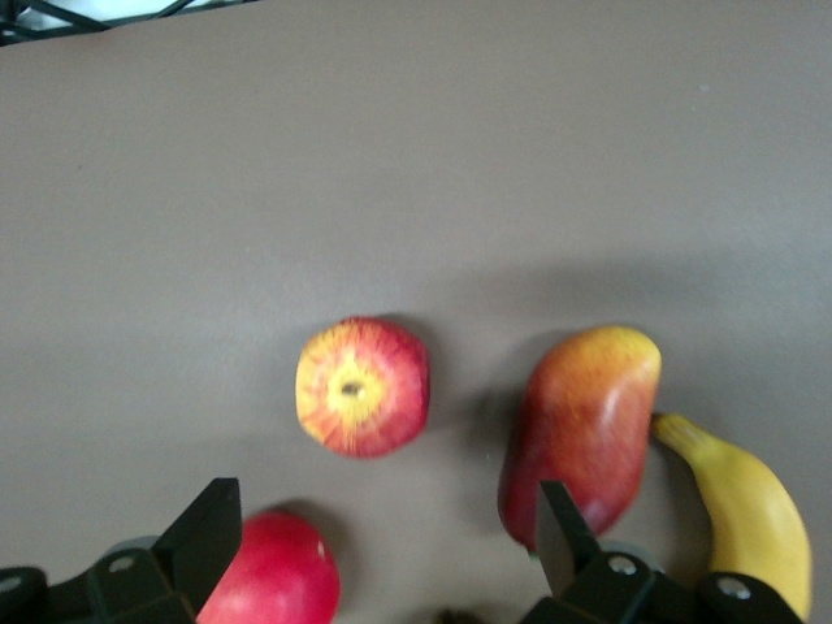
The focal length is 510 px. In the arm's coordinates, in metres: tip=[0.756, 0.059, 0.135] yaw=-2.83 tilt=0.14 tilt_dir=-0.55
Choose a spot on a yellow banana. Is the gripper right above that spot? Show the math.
Yellow banana: pixel (761, 540)
Where the gripper would land: (423, 428)
Error right in the image ≈ 0.168 m
Error up in the image ≈ -0.049 m
Image right, in the arm's axes = (cos(yaw), sin(yaw)) = (cos(-2.83), sin(-2.83)) = (-0.952, -0.307)
Image up, in the arm's axes = (-sin(yaw), cos(yaw)) = (0.307, -0.952)
Move = error right × image right + error up × image up = 0.168 × (-0.952, -0.307) + (-0.049) × (0.307, -0.952) = (-0.175, -0.005) m
New position = tip + move = (0.756, 0.059) + (-0.175, -0.005) = (0.581, 0.054) m
Length of the move = √((-0.175)² + (-0.005)²) = 0.175 m
Lined up (within 0.02 m)? 0.175 ≥ 0.02, so no
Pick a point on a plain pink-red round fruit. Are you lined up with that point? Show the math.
Plain pink-red round fruit: pixel (281, 579)
Where the gripper would land: (423, 428)
Error right in the image ≈ -0.067 m
Error up in the image ≈ -0.064 m
Image right, in the arm's axes = (cos(yaw), sin(yaw)) = (cos(-2.83), sin(-2.83)) = (-0.952, -0.307)
Image up, in the arm's axes = (-sin(yaw), cos(yaw)) = (0.307, -0.952)
Move = error right × image right + error up × image up = -0.067 × (-0.952, -0.307) + (-0.064) × (0.307, -0.952) = (0.044, 0.081) m
New position = tip + move = (0.756, 0.059) + (0.044, 0.081) = (0.800, 0.140) m
Length of the move = √(0.044² + 0.081²) = 0.092 m
Lined up (within 0.02 m)? 0.092 ≥ 0.02, so no
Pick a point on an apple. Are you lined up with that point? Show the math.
Apple: pixel (362, 382)
Where the gripper would land: (423, 428)
Error right in the image ≈ -0.023 m
Error up in the image ≈ 0.034 m
Image right, in the arm's axes = (cos(yaw), sin(yaw)) = (cos(-2.83), sin(-2.83)) = (-0.952, -0.307)
Image up, in the arm's axes = (-sin(yaw), cos(yaw)) = (0.307, -0.952)
Move = error right × image right + error up × image up = -0.023 × (-0.952, -0.307) + 0.034 × (0.307, -0.952) = (0.032, -0.025) m
New position = tip + move = (0.756, 0.059) + (0.032, -0.025) = (0.788, 0.034) m
Length of the move = √(0.032² + (-0.025)²) = 0.041 m
Lined up (within 0.02 m)? 0.041 ≥ 0.02, so no
